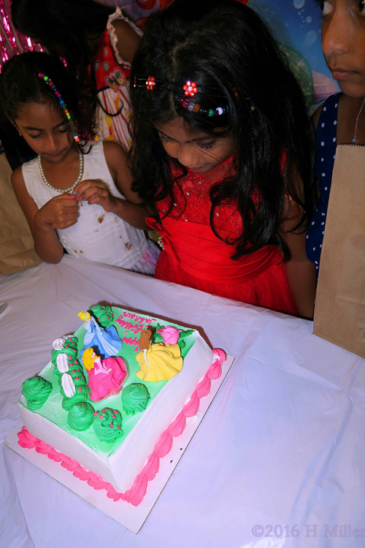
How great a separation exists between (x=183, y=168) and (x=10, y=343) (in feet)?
2.16

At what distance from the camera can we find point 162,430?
64 cm

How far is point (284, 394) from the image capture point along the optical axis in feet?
2.26

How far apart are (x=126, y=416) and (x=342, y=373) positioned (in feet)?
1.40

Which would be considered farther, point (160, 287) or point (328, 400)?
point (160, 287)

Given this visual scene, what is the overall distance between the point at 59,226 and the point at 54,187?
187 mm

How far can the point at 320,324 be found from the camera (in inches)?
28.6

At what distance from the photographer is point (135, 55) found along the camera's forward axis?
720 millimetres

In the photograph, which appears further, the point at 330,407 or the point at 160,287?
the point at 160,287

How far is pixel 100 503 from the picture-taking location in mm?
602

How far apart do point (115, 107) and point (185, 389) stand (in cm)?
126

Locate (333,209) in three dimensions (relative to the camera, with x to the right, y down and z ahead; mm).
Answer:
(259, -110, 597)

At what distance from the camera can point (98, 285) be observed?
1068 millimetres

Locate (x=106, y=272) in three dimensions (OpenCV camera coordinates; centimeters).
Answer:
(-24, 0, 110)

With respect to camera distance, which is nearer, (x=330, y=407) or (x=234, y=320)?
(x=330, y=407)

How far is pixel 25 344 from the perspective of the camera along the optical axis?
0.92 m

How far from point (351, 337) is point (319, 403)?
144 millimetres

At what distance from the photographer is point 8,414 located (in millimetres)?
776

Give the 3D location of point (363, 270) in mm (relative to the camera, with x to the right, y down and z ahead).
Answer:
(317, -6, 610)

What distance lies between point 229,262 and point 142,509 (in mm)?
616

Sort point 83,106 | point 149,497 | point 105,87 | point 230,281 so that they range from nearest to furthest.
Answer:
point 149,497, point 230,281, point 83,106, point 105,87

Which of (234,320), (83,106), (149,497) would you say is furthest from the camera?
(83,106)

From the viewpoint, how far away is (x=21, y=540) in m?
0.58
